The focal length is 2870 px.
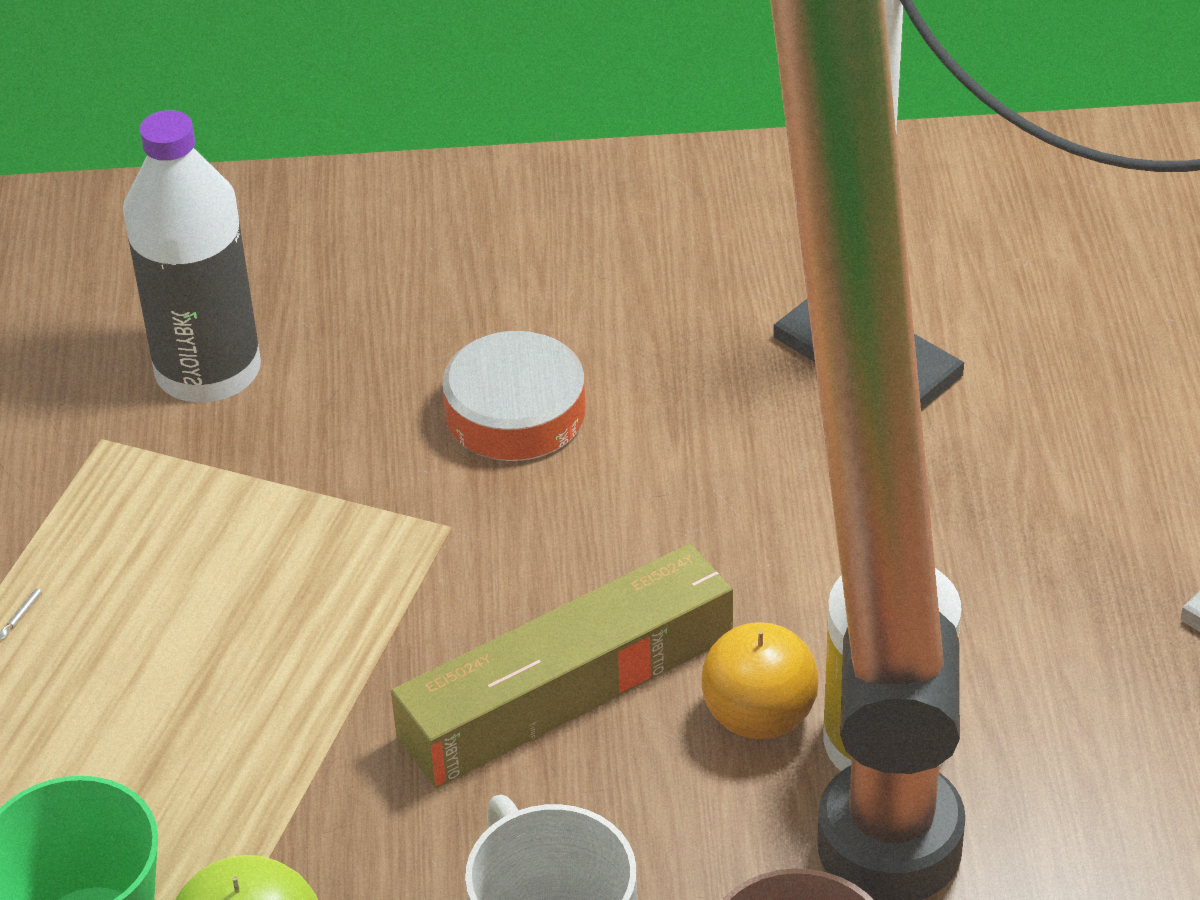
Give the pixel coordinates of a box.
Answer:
(561, 664)

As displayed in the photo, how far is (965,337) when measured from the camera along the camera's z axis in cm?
178.3

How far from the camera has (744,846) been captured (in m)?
1.511

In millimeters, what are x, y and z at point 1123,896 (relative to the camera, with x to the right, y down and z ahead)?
(270, 230, 1481)

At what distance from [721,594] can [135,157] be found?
159.9 cm

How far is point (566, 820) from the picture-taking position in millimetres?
1412

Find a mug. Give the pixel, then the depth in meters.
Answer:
(549, 856), 1.434 meters

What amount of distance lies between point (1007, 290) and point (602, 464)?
0.295 m

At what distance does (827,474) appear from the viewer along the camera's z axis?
1.702 m

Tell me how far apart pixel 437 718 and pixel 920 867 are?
267 mm

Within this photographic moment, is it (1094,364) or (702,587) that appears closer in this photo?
(702,587)

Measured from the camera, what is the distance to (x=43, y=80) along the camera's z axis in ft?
10.266

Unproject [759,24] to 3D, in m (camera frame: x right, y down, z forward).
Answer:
(0.176, -0.468, 3.162)

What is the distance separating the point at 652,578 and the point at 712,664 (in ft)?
0.247

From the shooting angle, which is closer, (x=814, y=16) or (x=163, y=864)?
(x=814, y=16)

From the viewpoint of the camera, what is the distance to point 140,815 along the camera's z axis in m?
1.448

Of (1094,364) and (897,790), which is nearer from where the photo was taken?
(897,790)

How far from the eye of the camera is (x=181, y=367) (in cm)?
174.3

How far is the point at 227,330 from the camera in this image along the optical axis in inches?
68.12
